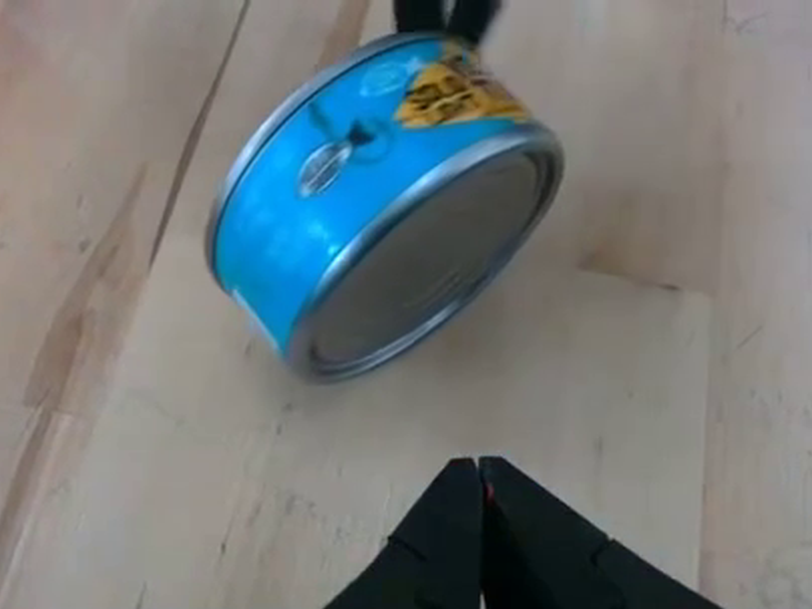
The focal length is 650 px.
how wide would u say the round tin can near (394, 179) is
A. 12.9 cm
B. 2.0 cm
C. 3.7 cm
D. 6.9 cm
D. 6.9 cm
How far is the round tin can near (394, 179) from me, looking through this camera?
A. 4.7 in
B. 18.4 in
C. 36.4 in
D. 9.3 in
A. 4.7 in
